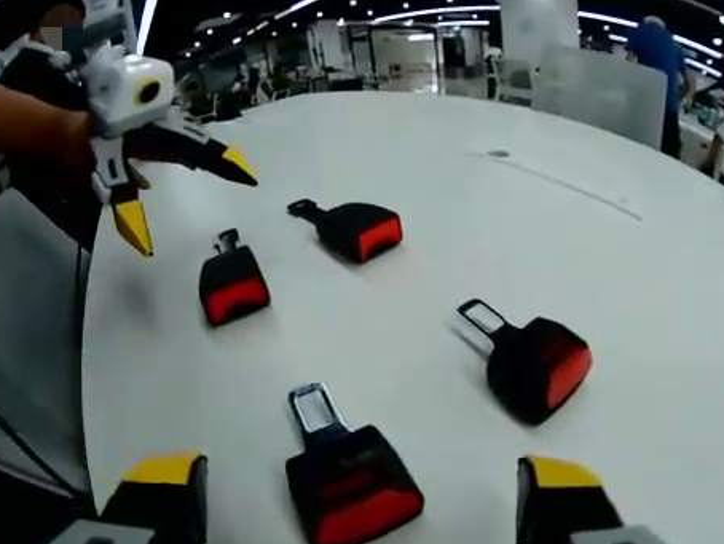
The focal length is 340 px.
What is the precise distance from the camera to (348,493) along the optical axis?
0.357 ft

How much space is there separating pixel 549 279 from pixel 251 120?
1.21 m

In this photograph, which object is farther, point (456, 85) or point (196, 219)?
point (456, 85)

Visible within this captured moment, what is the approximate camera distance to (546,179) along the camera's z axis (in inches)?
15.85

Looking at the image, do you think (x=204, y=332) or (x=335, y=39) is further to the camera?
(x=335, y=39)

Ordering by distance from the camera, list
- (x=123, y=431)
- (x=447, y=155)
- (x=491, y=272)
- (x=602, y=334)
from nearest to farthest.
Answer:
(x=123, y=431) → (x=602, y=334) → (x=491, y=272) → (x=447, y=155)

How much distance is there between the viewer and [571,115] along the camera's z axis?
847 millimetres

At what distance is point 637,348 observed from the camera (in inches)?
6.76

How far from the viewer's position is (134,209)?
0.739ft

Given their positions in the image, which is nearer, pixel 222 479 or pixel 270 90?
pixel 222 479

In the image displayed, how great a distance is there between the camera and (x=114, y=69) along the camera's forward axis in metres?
0.19

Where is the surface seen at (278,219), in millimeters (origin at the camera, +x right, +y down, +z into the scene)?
(-93, -60, 367)

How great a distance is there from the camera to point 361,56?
208.29 inches

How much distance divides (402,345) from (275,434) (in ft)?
0.30

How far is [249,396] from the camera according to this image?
18.2cm

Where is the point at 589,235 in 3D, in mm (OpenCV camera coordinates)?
(230, -44, 286)

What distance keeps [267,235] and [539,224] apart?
0.28m

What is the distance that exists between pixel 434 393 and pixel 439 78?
6128mm

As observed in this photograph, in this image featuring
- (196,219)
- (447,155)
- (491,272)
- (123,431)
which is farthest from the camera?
(447,155)

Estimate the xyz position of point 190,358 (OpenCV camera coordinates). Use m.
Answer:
(-0.121, 0.058, 0.210)

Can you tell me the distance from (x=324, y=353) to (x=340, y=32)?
22.047 ft

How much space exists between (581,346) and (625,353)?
6.7 centimetres

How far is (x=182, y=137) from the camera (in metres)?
0.28
